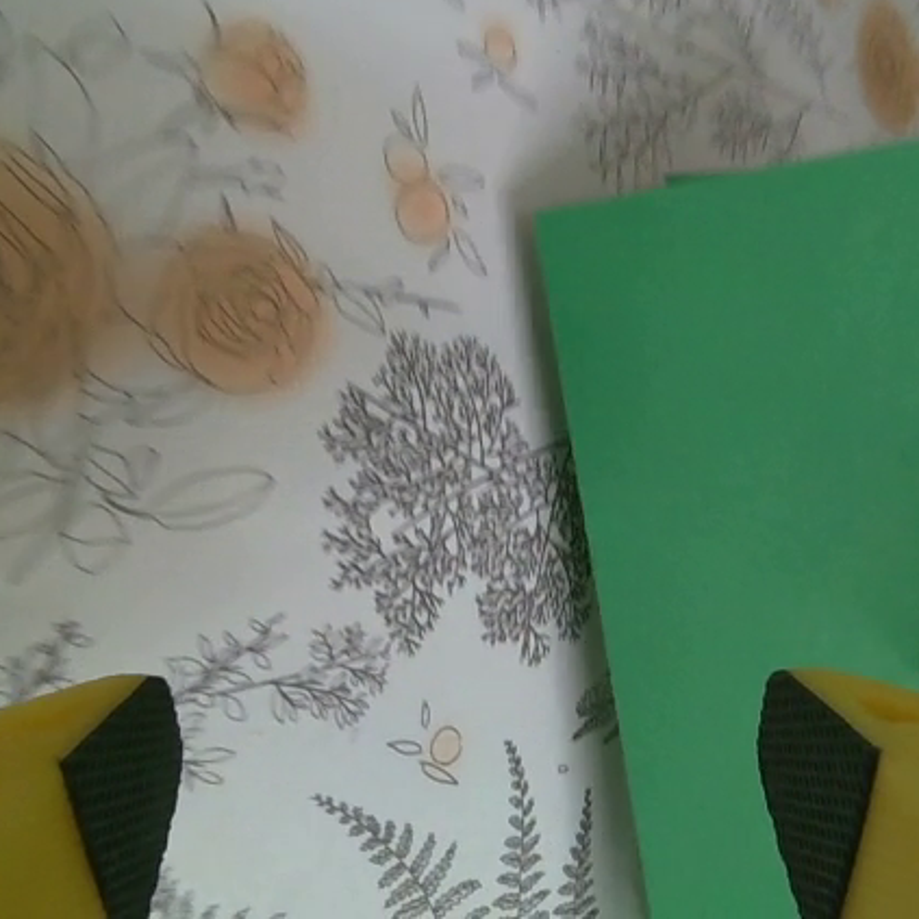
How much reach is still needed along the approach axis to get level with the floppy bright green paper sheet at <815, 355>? 3.2 in.
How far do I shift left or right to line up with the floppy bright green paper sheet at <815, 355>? Right 2.7 in.
